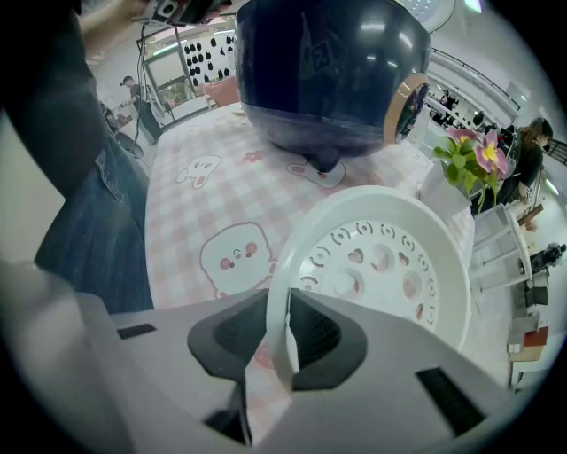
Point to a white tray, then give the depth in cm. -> (381,267), 12.2 centimetres
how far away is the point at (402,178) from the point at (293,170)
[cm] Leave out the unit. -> 20.8
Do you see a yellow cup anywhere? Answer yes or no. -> No.
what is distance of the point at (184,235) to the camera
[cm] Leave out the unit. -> 15.1
